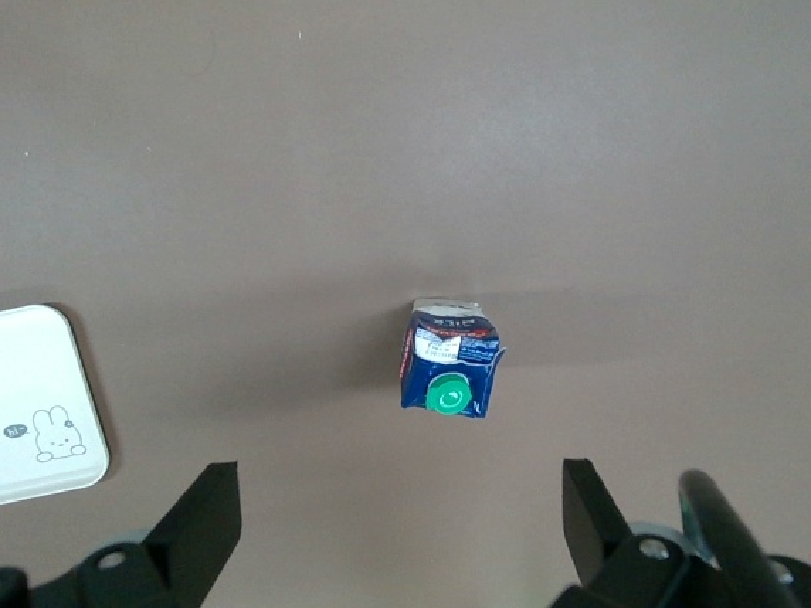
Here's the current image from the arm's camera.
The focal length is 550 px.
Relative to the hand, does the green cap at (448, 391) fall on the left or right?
right
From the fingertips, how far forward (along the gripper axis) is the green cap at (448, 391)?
0.243 m
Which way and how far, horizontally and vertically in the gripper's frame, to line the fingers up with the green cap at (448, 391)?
right: 0.022 m; down: 0.060 m
